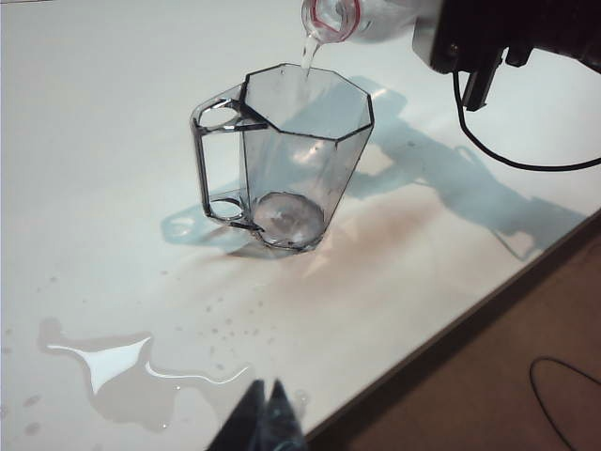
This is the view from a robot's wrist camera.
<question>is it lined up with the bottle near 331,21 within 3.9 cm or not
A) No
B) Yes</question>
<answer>A) No</answer>
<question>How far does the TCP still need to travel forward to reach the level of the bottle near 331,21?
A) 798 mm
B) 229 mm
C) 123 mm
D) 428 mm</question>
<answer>B) 229 mm</answer>
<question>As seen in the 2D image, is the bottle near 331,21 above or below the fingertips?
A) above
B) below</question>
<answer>A) above</answer>
